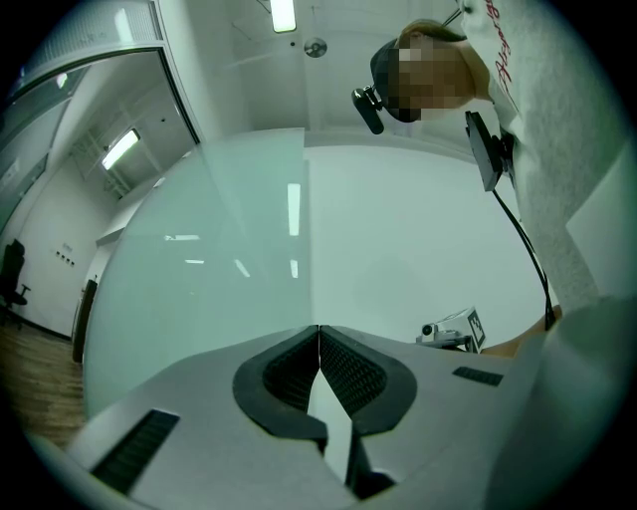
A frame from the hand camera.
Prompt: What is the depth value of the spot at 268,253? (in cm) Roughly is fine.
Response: It's 59 cm away.

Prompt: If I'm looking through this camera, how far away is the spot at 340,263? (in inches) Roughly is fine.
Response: It's about 25 in away.

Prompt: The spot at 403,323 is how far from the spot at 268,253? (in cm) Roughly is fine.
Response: About 60 cm apart.

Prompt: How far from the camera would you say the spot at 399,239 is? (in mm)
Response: Approximately 679 mm.

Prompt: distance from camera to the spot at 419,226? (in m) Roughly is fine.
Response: That's 0.71 m.

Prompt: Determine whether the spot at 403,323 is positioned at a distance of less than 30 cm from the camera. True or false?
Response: False.

